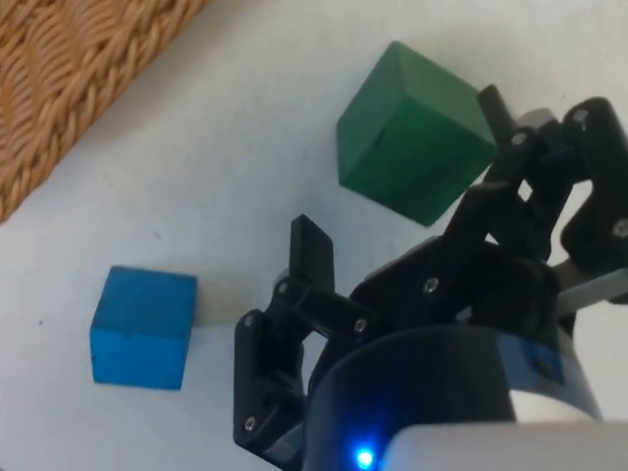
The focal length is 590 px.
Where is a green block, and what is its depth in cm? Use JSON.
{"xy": [412, 147], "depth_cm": 23.9}
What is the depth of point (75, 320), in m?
0.384
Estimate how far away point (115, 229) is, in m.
0.332
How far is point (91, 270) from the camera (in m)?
0.353
